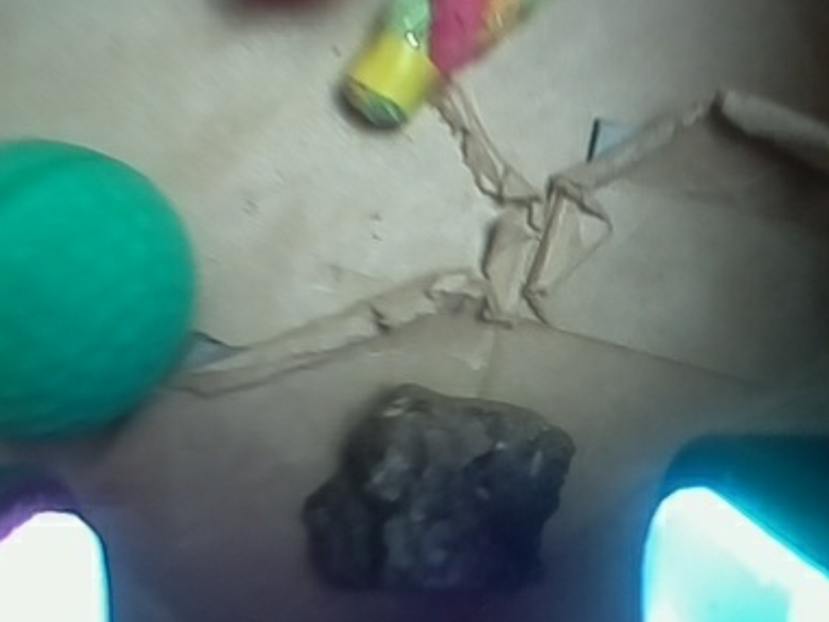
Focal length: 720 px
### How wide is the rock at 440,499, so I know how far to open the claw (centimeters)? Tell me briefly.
A grasp on the rock at 440,499 requires a jaw opening of about 3.6cm.

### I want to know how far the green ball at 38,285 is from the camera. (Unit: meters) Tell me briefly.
The depth of the green ball at 38,285 is 0.092m.

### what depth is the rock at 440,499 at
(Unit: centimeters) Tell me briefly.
In camera coordinates, the rock at 440,499 has a depth of 11.3cm.

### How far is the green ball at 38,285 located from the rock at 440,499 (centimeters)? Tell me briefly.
The green ball at 38,285 and the rock at 440,499 sit about 6.8cm from each other.

